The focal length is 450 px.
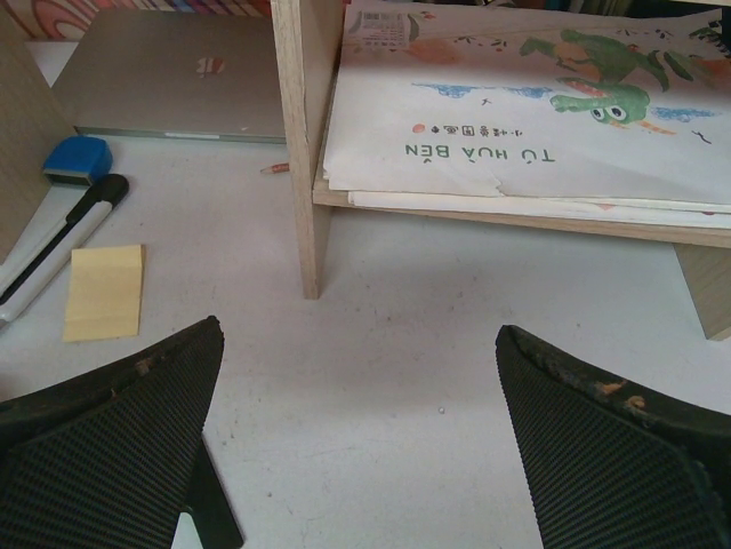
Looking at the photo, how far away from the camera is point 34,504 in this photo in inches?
2.63

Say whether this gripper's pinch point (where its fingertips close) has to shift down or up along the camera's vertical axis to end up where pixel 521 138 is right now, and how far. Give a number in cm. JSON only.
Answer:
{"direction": "up", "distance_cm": 9.9}

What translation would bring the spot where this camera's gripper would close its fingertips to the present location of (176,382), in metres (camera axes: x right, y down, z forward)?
(-0.046, 0.008, -0.037)

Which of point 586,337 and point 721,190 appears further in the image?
point 586,337

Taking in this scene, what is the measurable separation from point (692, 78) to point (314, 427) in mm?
345

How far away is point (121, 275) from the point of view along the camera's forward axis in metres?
0.349

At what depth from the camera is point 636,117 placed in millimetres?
274

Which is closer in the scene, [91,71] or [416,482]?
[416,482]

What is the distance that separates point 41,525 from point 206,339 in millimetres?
67

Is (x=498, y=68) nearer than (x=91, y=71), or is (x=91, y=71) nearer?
(x=498, y=68)

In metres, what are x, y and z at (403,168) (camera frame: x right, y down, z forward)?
(0.021, -0.060, 0.247)

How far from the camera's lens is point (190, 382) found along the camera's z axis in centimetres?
12.2

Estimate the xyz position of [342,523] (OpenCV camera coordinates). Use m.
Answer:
(-0.014, 0.149, 0.275)

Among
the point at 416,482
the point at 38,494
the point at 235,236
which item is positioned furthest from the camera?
the point at 235,236

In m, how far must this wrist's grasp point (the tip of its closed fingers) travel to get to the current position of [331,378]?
0.183

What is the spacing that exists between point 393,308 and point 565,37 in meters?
0.234

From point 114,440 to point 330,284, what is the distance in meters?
0.280

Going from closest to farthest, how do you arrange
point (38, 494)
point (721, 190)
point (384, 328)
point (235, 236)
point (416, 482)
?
point (38, 494) → point (721, 190) → point (416, 482) → point (384, 328) → point (235, 236)

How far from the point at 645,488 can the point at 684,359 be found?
343 mm

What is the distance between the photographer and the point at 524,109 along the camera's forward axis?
0.901ft

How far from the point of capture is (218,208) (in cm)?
39.8

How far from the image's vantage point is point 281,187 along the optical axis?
0.415 m

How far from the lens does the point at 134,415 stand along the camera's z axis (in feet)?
0.305

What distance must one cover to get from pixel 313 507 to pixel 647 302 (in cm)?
30.8

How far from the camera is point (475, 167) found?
0.249 meters

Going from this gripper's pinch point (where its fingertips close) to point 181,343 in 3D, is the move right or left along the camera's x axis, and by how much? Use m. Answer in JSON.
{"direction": "left", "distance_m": 0.047}

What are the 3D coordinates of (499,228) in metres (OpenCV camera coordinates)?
(0.121, -0.046, 0.405)
